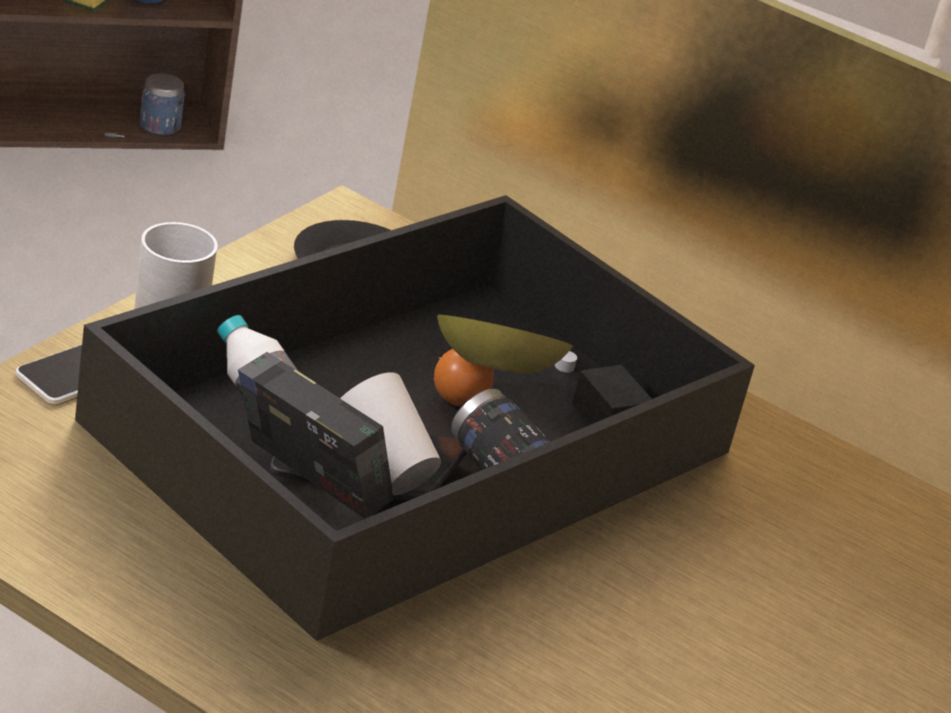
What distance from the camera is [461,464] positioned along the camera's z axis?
2.298 meters

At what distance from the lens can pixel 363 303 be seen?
2463mm

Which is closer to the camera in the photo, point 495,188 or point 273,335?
point 273,335

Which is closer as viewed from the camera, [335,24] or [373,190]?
[373,190]

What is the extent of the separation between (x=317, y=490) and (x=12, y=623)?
0.900 m

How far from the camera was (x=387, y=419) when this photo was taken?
6.997 feet

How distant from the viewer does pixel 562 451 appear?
2159 mm

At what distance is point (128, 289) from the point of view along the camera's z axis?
368.8cm

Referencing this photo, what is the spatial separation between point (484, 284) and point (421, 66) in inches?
14.30

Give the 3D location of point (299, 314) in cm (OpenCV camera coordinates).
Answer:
(-19.5, -4.6, 239.4)

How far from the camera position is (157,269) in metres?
2.346

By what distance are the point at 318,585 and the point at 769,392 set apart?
88.1cm

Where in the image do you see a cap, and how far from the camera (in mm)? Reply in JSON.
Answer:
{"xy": [567, 363], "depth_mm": 2476}

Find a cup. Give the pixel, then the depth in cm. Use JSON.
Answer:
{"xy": [398, 428], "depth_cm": 213.1}

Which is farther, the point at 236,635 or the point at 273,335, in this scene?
the point at 273,335

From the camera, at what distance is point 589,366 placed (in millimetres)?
2503

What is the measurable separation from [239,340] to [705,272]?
2.284ft

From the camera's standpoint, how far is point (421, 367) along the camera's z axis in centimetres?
243.9

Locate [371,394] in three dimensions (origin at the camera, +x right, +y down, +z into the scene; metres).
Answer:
(-0.103, 0.038, 2.140)
